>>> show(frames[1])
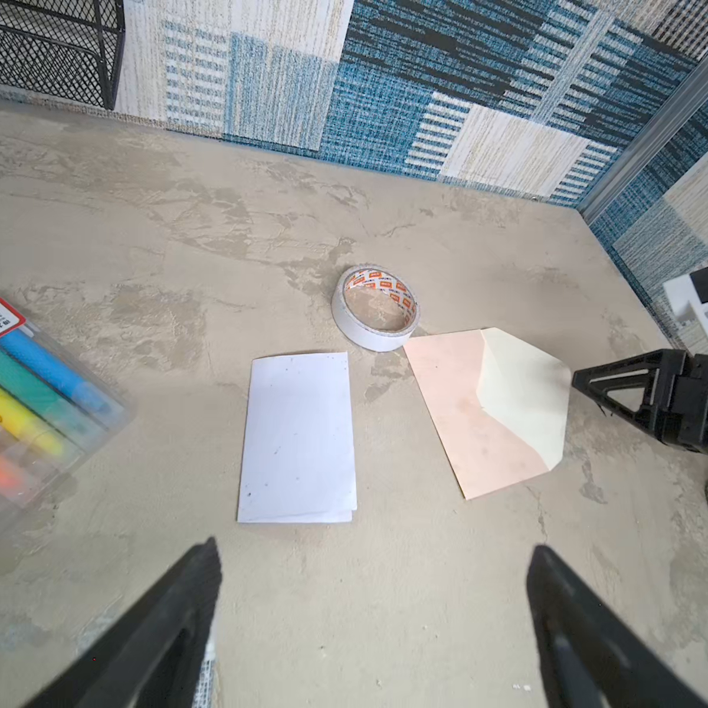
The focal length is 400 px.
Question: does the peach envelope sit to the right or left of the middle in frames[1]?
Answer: Right.

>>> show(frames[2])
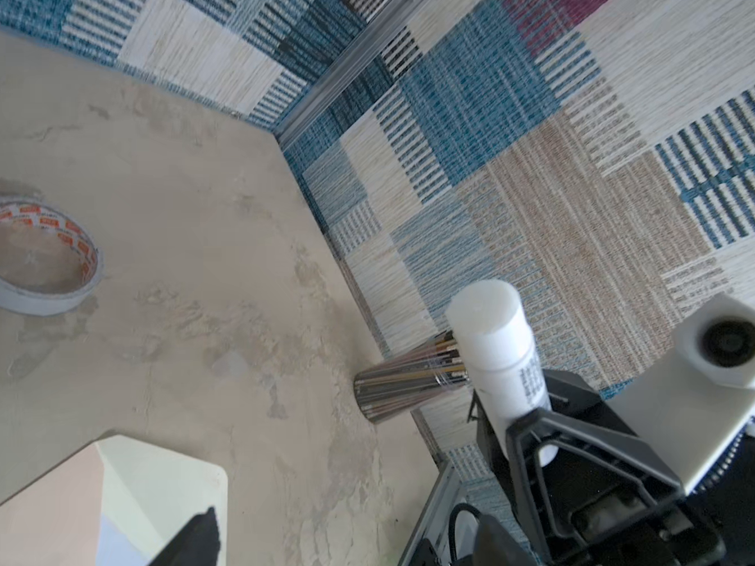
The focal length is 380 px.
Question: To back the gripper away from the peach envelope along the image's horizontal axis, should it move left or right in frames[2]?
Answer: Right.

